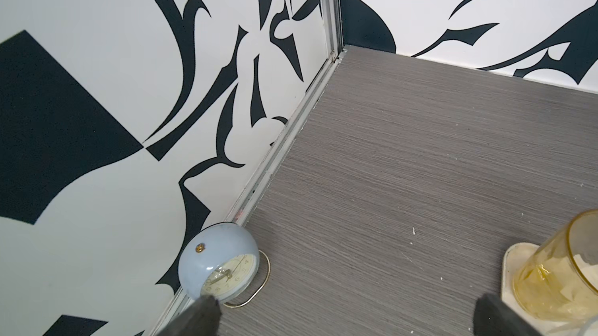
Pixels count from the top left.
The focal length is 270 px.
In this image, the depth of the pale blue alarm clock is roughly 29.3 cm.
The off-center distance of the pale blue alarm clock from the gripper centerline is 13.2 cm to the left.
